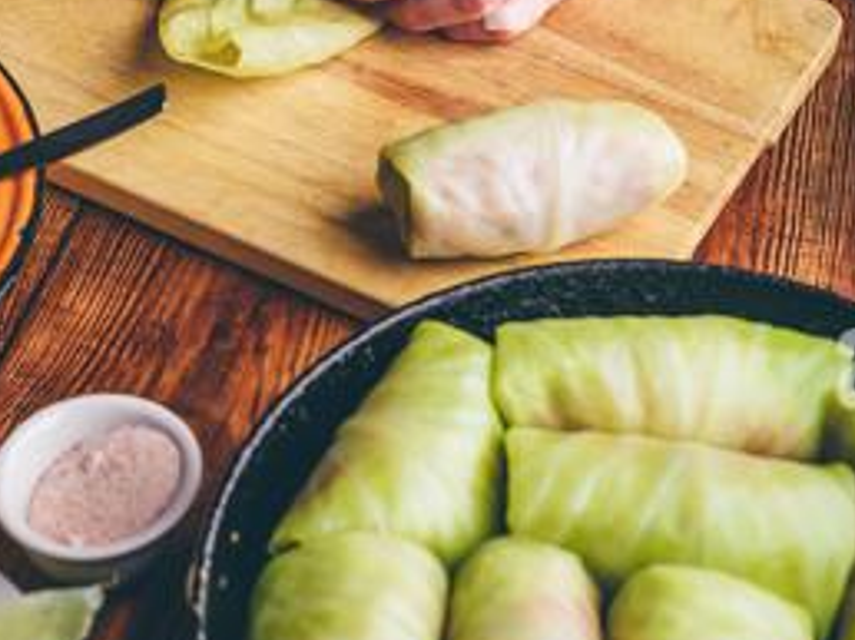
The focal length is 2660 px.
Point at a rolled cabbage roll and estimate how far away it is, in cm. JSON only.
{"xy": [671, 379], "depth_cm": 87.6}
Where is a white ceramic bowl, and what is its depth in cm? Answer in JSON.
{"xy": [61, 439], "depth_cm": 95.4}
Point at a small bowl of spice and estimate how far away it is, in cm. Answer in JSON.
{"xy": [97, 485], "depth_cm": 93.9}
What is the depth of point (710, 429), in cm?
87.4
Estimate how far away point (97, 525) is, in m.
0.92
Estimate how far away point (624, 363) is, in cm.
88.0
